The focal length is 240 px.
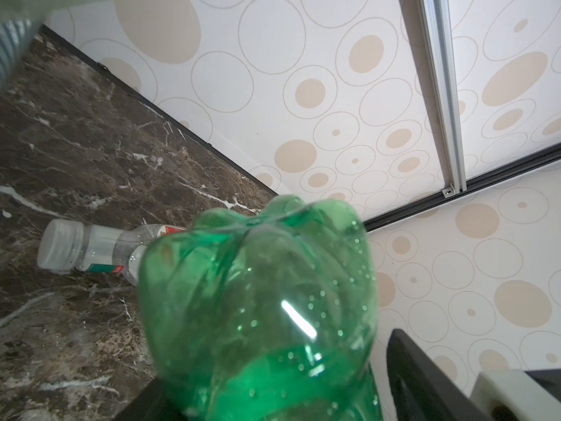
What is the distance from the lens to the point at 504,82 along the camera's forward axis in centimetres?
43.2

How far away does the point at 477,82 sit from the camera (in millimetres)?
430

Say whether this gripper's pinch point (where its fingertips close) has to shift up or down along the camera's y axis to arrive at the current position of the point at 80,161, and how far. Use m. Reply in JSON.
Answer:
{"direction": "up", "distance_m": 0.103}

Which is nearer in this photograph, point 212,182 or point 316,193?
point 212,182

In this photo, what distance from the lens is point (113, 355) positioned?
247mm

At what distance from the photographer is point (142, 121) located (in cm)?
37.6

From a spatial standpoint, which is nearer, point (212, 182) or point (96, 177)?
point (96, 177)

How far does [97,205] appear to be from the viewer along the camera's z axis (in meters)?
0.29

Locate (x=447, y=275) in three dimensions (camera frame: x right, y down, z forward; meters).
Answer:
(0.498, 0.181, 0.661)

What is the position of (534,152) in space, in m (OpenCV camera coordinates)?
(0.713, -0.153, 0.604)

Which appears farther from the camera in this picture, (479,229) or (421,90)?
(479,229)

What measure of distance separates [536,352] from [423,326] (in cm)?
23.7

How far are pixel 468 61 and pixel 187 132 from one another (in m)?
0.53

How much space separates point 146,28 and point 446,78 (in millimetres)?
482

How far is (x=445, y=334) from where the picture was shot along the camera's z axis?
62.0 cm

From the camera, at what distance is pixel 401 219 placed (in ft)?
2.59

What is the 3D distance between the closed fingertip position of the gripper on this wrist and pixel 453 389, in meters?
0.05

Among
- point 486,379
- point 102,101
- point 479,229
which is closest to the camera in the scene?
point 486,379

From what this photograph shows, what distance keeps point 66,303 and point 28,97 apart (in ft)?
0.69

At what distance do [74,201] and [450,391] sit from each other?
34.3cm

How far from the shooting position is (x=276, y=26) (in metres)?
0.35

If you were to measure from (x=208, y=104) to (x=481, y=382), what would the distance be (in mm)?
490

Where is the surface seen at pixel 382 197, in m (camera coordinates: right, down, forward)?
(0.334, -0.040, 0.741)

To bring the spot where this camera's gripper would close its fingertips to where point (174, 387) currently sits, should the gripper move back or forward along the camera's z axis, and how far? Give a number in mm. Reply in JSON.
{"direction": "back", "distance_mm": 31}

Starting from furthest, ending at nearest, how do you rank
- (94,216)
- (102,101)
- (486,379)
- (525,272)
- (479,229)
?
(479,229), (525,272), (102,101), (94,216), (486,379)

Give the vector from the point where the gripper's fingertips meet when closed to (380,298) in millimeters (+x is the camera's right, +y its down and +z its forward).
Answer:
(325, 221, 659)

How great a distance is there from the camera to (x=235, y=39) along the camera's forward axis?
0.37 metres
